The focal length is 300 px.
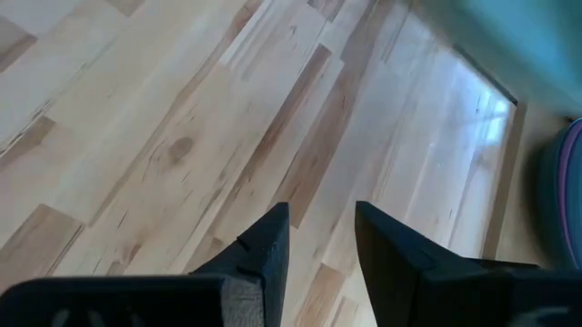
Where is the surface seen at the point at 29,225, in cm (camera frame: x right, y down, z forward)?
(-22.2, 5.1, 24.3)

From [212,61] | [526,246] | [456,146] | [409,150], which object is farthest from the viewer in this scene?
[456,146]

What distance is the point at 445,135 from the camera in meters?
0.465

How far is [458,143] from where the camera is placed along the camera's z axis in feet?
1.556

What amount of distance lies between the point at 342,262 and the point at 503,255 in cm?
16.5

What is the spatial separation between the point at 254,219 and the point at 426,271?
0.894 ft

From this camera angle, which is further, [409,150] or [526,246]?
[409,150]

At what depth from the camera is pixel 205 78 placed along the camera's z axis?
0.324 metres

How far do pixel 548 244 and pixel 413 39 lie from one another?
0.348 metres

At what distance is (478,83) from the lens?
524mm

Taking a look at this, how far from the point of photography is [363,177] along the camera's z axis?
0.388 metres

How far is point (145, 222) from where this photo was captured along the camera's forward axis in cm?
27.7

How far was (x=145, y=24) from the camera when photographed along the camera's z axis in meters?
0.308

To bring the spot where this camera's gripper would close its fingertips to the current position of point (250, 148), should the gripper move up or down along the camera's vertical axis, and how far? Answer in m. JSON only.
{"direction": "up", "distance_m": 0.037}

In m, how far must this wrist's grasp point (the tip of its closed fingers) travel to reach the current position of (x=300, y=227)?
0.237

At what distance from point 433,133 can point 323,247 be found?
0.839 ft

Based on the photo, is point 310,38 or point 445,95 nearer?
point 310,38

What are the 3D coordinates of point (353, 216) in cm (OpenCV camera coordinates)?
(7.1, 6.5, 37.1)

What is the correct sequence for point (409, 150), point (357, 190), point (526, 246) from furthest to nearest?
point (409, 150)
point (357, 190)
point (526, 246)

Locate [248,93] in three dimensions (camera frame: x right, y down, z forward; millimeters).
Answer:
(-56, -83, 342)

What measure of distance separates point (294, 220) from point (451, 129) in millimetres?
310

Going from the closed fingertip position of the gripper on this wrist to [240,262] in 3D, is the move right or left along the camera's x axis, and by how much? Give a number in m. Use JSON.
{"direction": "left", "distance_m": 0.023}

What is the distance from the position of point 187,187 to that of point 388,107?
11.59 inches

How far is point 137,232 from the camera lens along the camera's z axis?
0.897ft

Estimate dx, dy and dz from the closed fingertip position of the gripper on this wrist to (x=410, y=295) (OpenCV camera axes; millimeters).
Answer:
(15, 10, -44)

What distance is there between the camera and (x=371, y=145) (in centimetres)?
40.2

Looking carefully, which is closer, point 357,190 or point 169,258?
point 169,258
